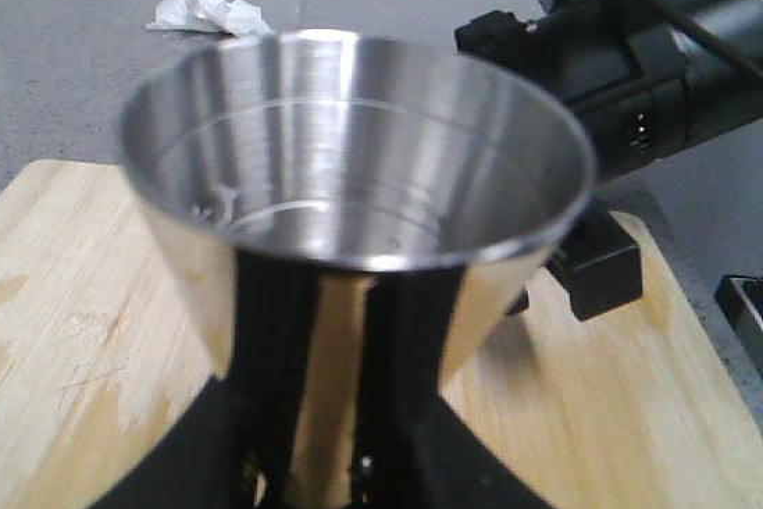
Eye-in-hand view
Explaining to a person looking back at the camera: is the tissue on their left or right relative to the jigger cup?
right
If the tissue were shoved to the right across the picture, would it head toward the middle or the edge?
the middle
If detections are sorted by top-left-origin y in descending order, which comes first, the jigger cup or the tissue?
the jigger cup
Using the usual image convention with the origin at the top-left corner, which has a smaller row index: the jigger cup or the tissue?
the tissue
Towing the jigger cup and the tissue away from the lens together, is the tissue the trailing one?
no
